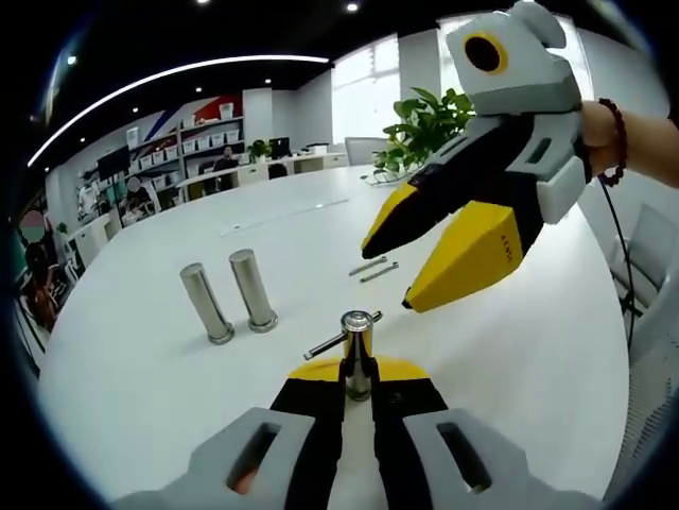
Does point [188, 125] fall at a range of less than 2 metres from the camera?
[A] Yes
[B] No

B

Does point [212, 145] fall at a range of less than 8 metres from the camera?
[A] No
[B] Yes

B

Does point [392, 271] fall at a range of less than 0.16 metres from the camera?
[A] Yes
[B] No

B

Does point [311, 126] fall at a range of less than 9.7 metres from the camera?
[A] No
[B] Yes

B

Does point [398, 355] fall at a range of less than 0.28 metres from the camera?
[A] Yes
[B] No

A

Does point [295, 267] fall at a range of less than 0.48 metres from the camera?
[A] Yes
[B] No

A

